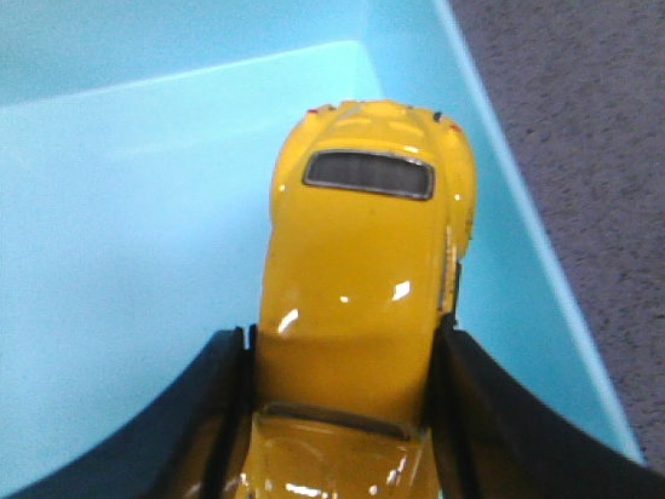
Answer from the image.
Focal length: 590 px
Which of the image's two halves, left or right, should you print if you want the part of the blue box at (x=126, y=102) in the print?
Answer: Left.
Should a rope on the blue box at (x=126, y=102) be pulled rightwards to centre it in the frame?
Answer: Yes.
